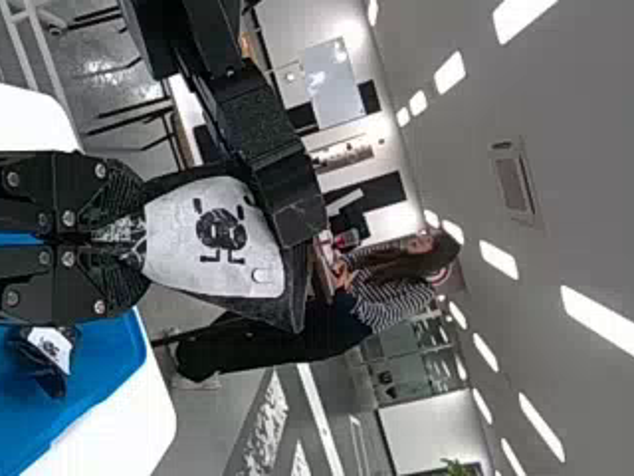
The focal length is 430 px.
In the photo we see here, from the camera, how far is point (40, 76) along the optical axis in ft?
5.707

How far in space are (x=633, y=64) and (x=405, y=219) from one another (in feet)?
16.720

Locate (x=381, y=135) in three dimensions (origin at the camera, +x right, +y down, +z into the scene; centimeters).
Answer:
(106.7, -171.8, 731.5)

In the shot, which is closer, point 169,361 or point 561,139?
point 169,361

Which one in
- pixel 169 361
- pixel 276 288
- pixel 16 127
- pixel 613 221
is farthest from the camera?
pixel 613 221

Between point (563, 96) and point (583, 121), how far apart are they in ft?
0.861

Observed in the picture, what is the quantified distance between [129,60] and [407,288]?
2.339 m

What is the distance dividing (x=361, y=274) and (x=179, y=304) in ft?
3.821

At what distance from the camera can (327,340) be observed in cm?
191.1

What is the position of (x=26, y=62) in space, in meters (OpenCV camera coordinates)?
(-1.146, -0.694, 1.608)

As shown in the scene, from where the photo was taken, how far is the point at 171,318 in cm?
236.9

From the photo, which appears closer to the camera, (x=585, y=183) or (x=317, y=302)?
(x=317, y=302)

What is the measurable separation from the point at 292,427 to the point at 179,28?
413.9 centimetres

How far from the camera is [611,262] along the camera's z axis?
3186 millimetres

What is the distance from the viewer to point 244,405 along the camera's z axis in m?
3.038

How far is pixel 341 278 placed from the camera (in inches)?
75.21

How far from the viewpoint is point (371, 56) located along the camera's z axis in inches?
275.36

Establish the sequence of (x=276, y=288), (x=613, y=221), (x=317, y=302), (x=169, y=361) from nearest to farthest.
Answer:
(x=276, y=288)
(x=317, y=302)
(x=169, y=361)
(x=613, y=221)

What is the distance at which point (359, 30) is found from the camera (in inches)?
272.70

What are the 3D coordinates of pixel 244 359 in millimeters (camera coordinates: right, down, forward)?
(-339, 568, 1987)

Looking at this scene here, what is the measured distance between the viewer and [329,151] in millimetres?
7402

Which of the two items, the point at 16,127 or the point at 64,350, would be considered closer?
the point at 64,350

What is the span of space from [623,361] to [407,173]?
179.89 inches
